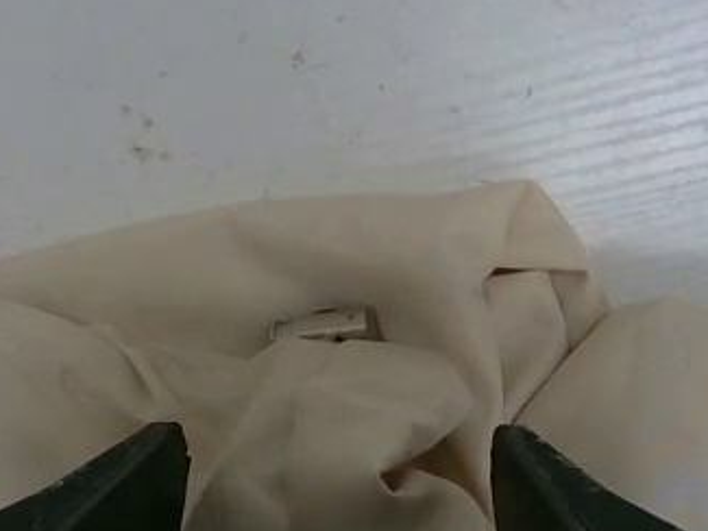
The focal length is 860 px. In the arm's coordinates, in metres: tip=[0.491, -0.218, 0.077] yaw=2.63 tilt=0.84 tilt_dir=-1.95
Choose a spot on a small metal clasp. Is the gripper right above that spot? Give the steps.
Small metal clasp: at (325, 329)
Going straight down, the gripper lands at: (358, 436)
Offset right in the image ≈ -0.010 m
Offset up in the image ≈ 0.020 m
Image right, in the arm's axes = (cos(yaw), sin(yaw)) = (cos(2.63), sin(2.63)) = (-0.872, 0.490)
Image up, in the arm's axes = (-sin(yaw), cos(yaw)) = (-0.490, -0.872)
Move = offset right * image right + offset up * image up = -0.010 * (-0.872, 0.490) + 0.020 * (-0.490, -0.872) = (-0.001, -0.022) m
Goal = tip + move = (0.491, -0.218) + (-0.001, -0.022) = (0.490, -0.240) m
Distance to move = sqrt((-0.001)^2 + (-0.022)^2) = 0.022 m
Lined up (within 0.02 m)? 0.022 >= 0.02, so no
